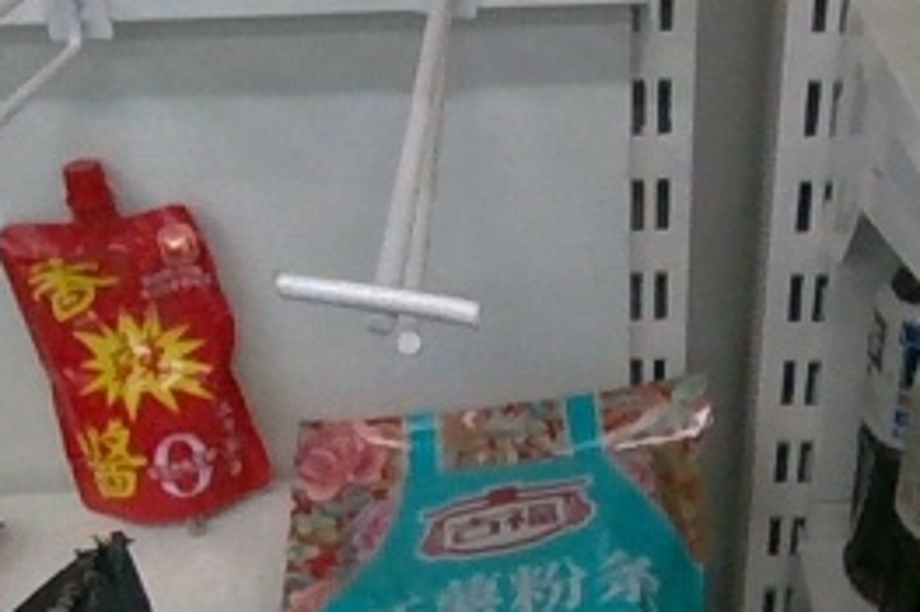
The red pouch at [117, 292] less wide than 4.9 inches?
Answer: Yes
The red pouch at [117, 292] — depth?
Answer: The camera is 62.4 centimetres from the red pouch at [117, 292].
